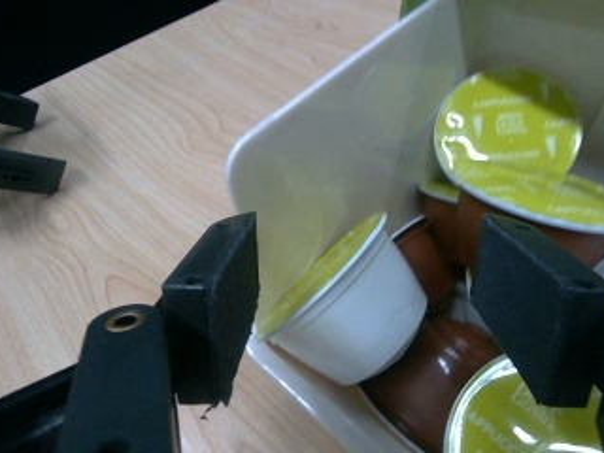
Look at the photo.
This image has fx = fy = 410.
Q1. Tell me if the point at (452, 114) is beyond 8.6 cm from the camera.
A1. Yes

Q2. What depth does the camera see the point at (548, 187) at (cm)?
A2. 11 cm

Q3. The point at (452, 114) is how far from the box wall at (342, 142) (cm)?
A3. 6 cm

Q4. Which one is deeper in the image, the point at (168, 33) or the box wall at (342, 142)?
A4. The point at (168, 33)

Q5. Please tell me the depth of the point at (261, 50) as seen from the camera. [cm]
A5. 37 cm

